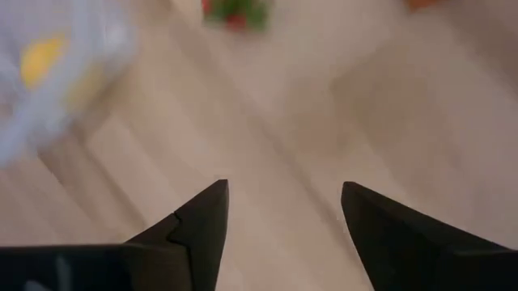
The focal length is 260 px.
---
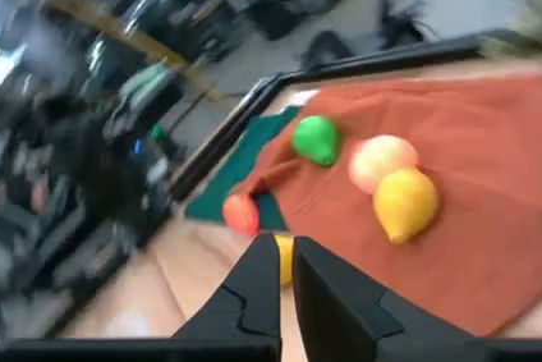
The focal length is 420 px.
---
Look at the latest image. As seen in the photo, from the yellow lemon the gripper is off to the left.
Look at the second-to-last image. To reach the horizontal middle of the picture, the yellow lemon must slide right.
